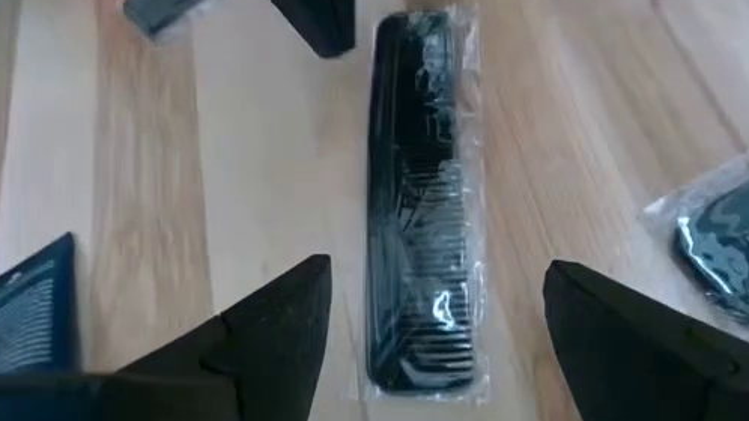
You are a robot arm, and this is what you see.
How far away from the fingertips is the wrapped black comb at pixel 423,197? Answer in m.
0.044
